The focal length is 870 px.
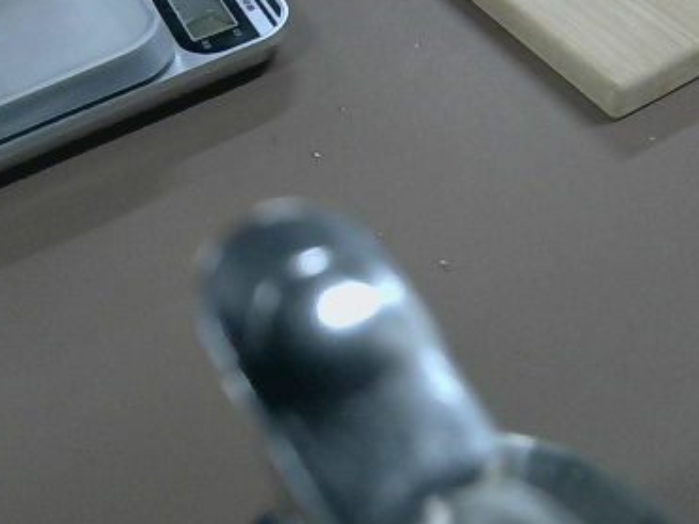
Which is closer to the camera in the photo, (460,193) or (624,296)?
(624,296)

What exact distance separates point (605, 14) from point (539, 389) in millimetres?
175

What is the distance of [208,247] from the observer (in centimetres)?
34.2

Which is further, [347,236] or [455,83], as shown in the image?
[455,83]

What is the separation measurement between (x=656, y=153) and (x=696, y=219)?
0.118 feet

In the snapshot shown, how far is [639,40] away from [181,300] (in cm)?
20.6

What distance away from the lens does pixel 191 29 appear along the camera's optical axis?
400mm

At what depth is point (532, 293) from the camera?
29.7 centimetres

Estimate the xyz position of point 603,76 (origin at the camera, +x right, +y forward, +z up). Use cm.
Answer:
(9.9, 33.8, 7.3)

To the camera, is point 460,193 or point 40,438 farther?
point 460,193

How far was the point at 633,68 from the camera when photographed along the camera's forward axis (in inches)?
13.24

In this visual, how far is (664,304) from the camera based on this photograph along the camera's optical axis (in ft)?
0.930

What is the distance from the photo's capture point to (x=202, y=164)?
0.373m

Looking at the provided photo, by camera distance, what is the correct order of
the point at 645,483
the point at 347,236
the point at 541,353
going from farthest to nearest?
the point at 347,236, the point at 541,353, the point at 645,483

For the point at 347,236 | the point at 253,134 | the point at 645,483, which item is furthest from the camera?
the point at 253,134

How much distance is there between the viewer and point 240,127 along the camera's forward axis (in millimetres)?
385

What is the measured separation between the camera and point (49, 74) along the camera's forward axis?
14.46 inches

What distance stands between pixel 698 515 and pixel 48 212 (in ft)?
0.905

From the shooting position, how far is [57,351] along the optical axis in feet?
1.061

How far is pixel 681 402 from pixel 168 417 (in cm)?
16.7

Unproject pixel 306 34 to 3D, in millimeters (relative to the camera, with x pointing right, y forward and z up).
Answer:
(-20, 418, 106)

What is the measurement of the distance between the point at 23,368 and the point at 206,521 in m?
0.099

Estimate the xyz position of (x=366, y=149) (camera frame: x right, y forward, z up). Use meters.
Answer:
(0.007, 0.360, 0.046)
